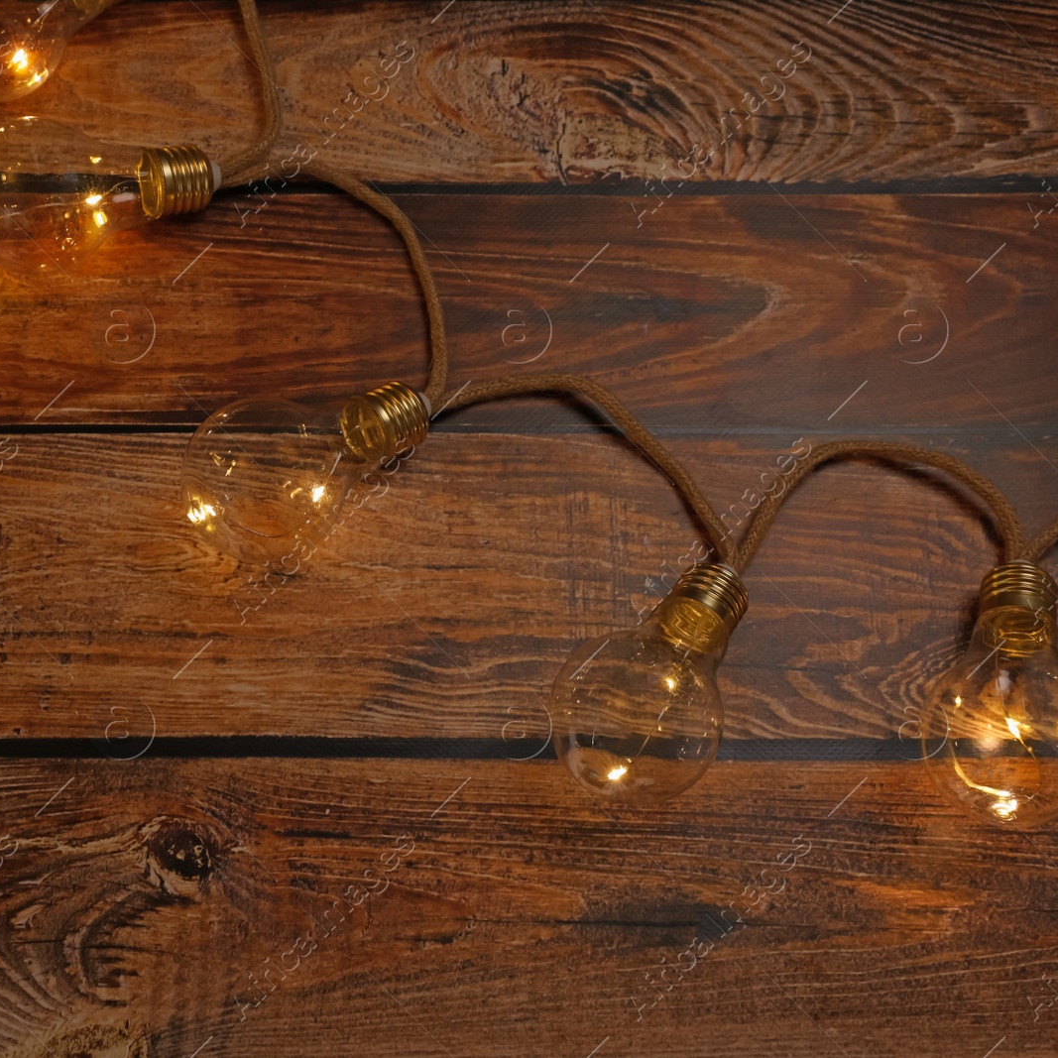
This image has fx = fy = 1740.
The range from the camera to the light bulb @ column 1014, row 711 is twenty-four inches.
